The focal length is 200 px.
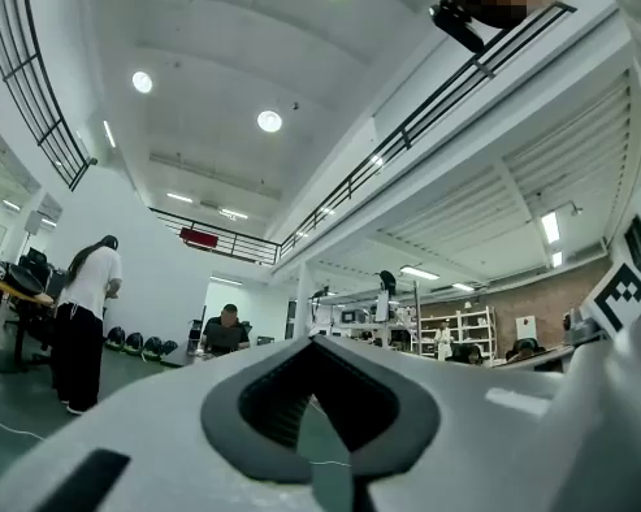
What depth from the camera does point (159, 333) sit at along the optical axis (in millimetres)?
2809

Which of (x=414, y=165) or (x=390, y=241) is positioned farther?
(x=390, y=241)

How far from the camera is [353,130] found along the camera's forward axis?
357.3cm

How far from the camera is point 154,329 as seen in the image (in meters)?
2.772

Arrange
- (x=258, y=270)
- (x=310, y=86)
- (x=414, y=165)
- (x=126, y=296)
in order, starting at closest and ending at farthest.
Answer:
(x=414, y=165), (x=126, y=296), (x=310, y=86), (x=258, y=270)

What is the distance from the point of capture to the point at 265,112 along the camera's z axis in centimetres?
319.0

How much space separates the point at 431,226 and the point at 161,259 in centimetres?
483.3

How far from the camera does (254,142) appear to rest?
199.72 inches

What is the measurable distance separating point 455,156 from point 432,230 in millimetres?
1453

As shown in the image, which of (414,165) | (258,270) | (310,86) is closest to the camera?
(414,165)

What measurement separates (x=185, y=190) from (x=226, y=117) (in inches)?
167.38

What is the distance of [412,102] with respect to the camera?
242.7cm

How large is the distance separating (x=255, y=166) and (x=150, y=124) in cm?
374.5

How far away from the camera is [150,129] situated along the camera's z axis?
163.71 inches

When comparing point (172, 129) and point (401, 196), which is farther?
point (172, 129)

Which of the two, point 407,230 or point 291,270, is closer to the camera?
point 407,230

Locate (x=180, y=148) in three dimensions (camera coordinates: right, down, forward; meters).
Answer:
(-4.637, -3.572, 5.073)

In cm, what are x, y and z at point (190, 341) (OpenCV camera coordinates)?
(-100.1, 68.3, 129.1)

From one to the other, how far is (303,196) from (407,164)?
3.940 meters

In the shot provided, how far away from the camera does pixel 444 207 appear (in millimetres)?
2304

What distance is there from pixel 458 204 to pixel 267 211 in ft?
24.065

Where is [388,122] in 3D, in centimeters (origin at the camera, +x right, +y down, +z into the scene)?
(118.2, -223.6, 286.2)

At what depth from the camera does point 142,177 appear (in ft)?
18.243
